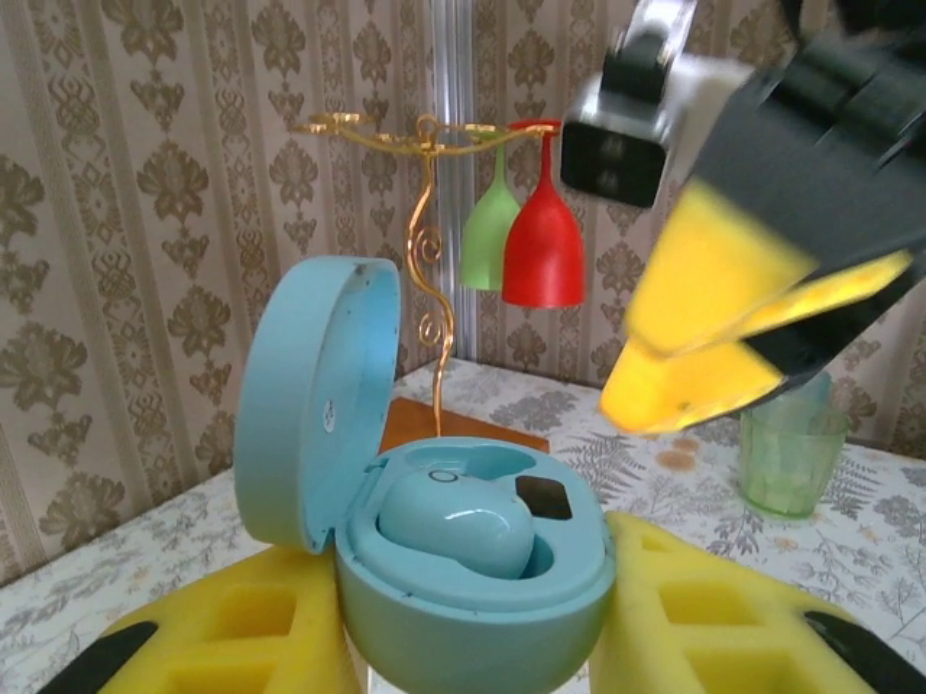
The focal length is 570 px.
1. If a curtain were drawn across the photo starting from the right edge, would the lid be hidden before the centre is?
no
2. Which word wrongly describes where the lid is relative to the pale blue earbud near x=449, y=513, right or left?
right
